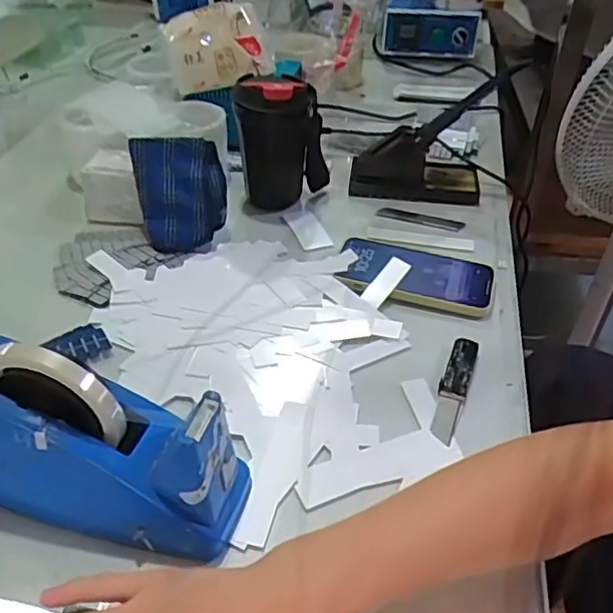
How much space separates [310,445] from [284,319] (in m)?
0.147

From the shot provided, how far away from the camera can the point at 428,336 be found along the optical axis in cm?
58.4

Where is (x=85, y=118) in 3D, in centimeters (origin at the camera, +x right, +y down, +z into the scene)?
(-25.2, -21.4, 71.4)

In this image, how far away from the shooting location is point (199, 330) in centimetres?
56.9

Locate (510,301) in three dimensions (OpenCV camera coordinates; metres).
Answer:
(0.208, -0.005, 0.631)

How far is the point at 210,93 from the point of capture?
2.615ft

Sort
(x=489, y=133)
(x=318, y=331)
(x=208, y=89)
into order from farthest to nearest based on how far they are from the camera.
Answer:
(x=489, y=133)
(x=208, y=89)
(x=318, y=331)

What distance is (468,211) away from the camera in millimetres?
767

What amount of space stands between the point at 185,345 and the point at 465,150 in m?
0.523

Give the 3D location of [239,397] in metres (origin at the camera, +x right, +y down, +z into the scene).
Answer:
(-0.055, 0.075, 0.506)

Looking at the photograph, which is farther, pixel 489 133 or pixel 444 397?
pixel 489 133

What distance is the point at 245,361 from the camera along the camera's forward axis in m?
0.544

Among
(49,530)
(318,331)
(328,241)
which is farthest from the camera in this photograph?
(328,241)

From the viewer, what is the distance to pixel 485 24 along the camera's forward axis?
126.4cm

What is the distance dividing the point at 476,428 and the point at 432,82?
2.569ft

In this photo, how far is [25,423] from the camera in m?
0.380

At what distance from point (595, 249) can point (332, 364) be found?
1046 mm

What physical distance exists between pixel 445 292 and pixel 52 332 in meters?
0.381

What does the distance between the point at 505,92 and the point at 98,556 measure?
1.078m

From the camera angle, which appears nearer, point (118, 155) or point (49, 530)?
point (49, 530)

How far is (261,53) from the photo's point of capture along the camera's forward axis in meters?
0.777

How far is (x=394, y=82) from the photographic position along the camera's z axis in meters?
1.055

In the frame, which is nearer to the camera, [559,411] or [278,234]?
[559,411]
